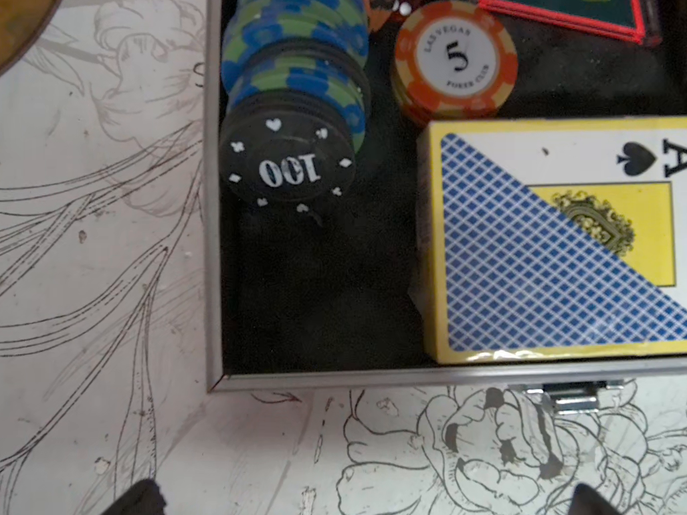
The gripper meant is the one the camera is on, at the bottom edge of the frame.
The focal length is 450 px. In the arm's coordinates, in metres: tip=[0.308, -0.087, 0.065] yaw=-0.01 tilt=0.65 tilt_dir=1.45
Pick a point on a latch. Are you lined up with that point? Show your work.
Latch: at (575, 399)
Where the gripper would land if lowered vertically: (352, 446)
Offset right in the picture: about 0.060 m
Offset up in the picture: about 0.017 m
Picture right, in the arm's axes = (cos(yaw), sin(yaw)) = (cos(-0.01), sin(-0.01)) = (1.000, -0.010)
Picture up, in the arm's axes = (-sin(yaw), cos(yaw)) = (0.010, 1.000)
Move = offset right * picture right + offset up * picture up = 0.060 * (1.000, -0.010) + 0.017 * (0.010, 1.000) = (0.060, 0.016) m
Target = tip + move = (0.308, -0.087) + (0.060, 0.016) = (0.368, -0.071) m
Distance to move = sqrt(0.060^2 + 0.016^2) = 0.062 m
Lined up (within 0.02 m)? 0.062 >= 0.02, so no
